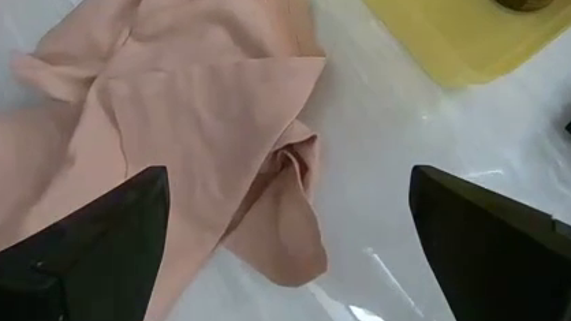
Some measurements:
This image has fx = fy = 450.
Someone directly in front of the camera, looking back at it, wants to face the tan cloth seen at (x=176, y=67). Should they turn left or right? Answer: Right.
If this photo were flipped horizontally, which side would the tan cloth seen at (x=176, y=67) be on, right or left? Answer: Right.
